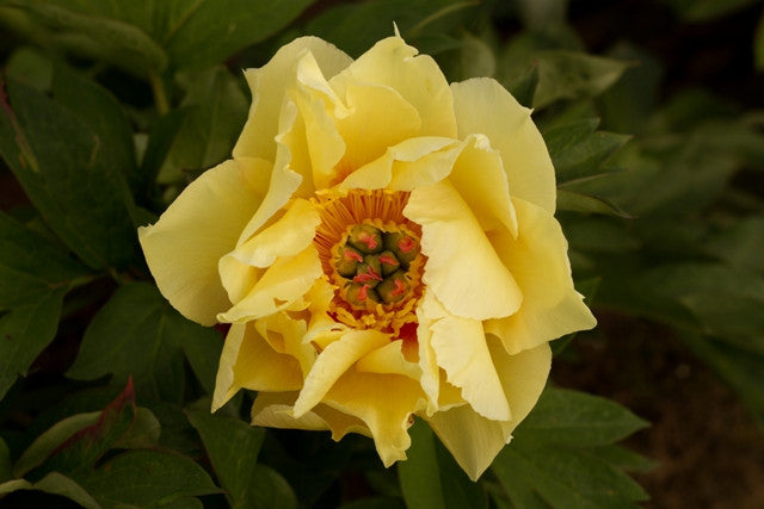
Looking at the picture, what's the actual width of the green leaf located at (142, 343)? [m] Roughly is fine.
Approx. 0.05 m
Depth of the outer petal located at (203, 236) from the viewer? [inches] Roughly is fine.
Approx. 20 in
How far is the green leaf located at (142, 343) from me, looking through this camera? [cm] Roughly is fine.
Approx. 58 cm
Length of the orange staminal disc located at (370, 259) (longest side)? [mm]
Approx. 56 mm
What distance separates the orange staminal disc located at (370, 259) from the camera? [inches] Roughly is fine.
Approx. 21 in
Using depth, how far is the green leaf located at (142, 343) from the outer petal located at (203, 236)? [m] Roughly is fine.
Approx. 0.09 m
